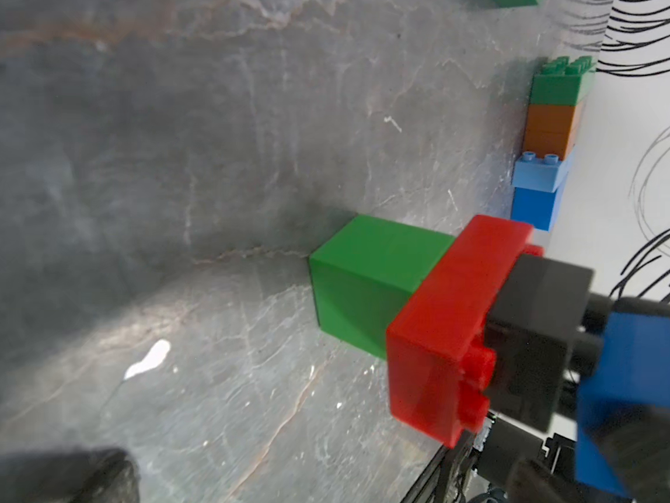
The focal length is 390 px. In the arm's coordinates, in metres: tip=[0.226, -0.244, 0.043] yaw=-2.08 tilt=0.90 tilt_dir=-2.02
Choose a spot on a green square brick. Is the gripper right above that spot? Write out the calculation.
Green square brick: pixel (563, 80)
Where the gripper would land: (223, 403)
Offset right in the image ≈ 0.300 m
Offset up in the image ≈ 0.076 m
Image right, in the arm's axes = (cos(yaw), sin(yaw)) = (cos(-2.08), sin(-2.08)) = (-0.487, -0.873)
Image up, in the arm's axes = (-sin(yaw), cos(yaw)) = (0.873, -0.487)
Move = offset right * image right + offset up * image up = 0.300 * (-0.487, -0.873) + 0.076 * (0.873, -0.487) = (-0.080, -0.299) m
Target = tip + move = (0.226, -0.244) + (-0.080, -0.299) = (0.146, -0.543) m
Length of the move = sqrt((-0.080)^2 + (-0.299)^2) = 0.310 m
Lined up (within 0.02 m)? 0.310 >= 0.02, so no
